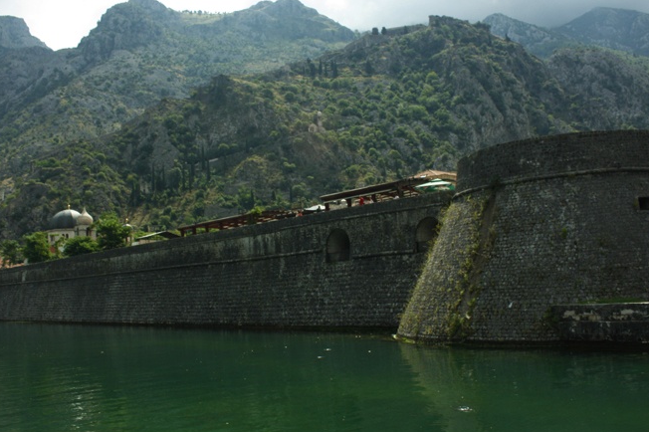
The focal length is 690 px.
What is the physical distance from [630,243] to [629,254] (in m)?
0.37

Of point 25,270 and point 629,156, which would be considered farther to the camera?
point 25,270

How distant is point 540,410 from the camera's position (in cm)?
1292

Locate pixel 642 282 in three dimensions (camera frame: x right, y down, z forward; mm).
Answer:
(8812, 1839, 19292)

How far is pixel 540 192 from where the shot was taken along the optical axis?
21491 mm

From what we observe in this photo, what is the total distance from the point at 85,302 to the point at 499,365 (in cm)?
4073

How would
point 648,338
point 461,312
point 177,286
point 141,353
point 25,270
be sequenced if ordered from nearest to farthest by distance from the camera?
1. point 648,338
2. point 461,312
3. point 141,353
4. point 177,286
5. point 25,270

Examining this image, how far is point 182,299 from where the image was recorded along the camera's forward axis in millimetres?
41170

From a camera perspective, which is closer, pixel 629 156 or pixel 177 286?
pixel 629 156

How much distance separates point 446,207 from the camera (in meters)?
26.8

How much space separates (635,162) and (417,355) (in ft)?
29.1

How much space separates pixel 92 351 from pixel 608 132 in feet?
70.3

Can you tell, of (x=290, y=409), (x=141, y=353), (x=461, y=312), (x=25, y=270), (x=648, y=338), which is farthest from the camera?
(x=25, y=270)

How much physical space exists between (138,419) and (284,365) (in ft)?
23.1

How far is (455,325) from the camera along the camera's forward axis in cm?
2080

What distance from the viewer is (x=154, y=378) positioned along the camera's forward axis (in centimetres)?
1988

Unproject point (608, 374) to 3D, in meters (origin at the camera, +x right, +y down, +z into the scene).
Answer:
(6.40, 3.58, 15.61)

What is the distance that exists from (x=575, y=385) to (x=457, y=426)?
3957 mm

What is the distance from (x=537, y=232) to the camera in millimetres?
20958

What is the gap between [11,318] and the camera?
61.9 m

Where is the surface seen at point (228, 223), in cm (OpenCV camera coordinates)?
(-616, 48, 4428)

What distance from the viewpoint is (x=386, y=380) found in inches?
662
